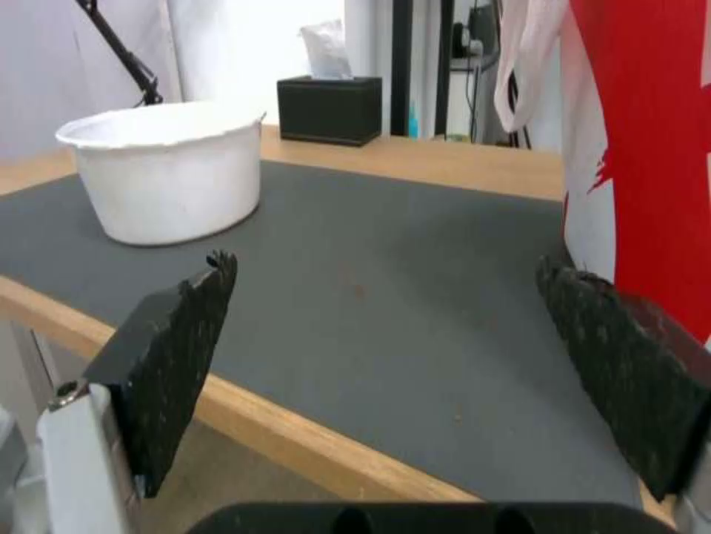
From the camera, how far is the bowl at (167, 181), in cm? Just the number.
37
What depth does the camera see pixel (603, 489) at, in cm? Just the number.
20
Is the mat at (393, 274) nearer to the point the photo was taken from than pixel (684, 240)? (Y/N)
N.
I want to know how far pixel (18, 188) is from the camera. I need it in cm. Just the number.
59
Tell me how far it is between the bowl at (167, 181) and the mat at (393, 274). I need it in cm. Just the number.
25
